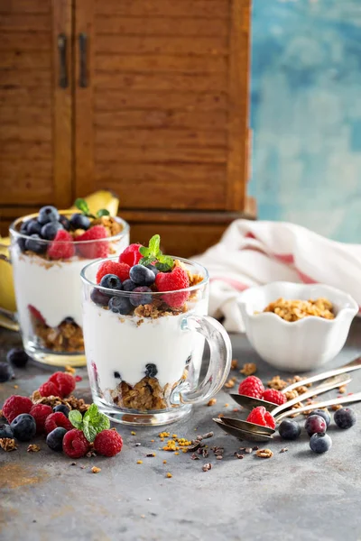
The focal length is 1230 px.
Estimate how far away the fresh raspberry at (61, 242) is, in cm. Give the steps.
Opposite edges: (61, 229), (61, 260)
True size ≈ 2.2 cm
Size in pixels = 260 − 229 = 31 px
Distance from the camera = focal length × true size / size in pixels = 1230 × 2.2 / 31 = 87.3 cm
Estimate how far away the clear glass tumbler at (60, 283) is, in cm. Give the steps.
Opposite edges: (36, 213), (36, 362)
True size ≈ 10.9 cm
Size in pixels = 362 − 213 = 149 px
Distance from the camera = focal length × true size / size in pixels = 1230 × 10.9 / 149 = 90.0 cm
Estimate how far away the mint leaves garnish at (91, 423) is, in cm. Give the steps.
Opposite edges: (69, 411), (95, 438)
True size ≈ 2.4 cm
Size in pixels = √((95 − 69)² + (438 − 411)²) = 37 px
Distance from the camera = focal length × true size / size in pixels = 1230 × 2.4 / 37 = 79.8 cm
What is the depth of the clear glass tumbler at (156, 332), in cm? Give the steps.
Opposite edges: (175, 258), (175, 421)
True size ≈ 10.6 cm
Size in pixels = 421 − 258 = 163 px
Distance from the camera = focal length × true size / size in pixels = 1230 × 10.6 / 163 = 80.0 cm
